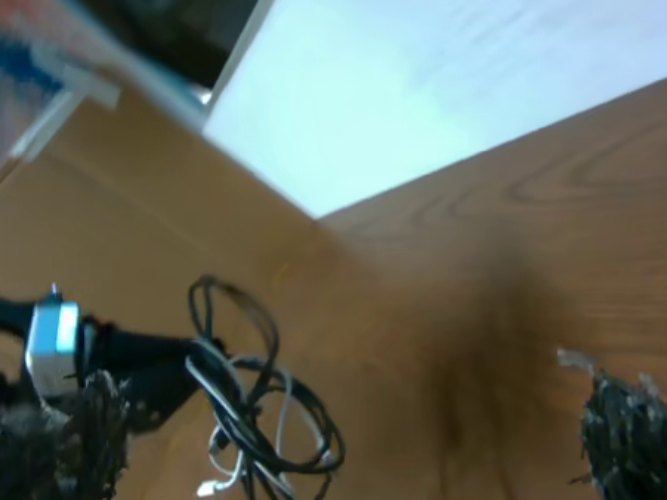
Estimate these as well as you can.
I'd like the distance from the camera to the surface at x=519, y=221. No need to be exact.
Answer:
20in
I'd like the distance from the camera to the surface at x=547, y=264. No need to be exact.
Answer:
17in
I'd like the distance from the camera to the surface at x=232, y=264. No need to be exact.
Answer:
45in
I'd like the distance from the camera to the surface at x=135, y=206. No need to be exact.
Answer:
42in
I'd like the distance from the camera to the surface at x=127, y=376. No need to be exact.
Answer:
13in
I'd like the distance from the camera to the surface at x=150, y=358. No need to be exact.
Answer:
13in
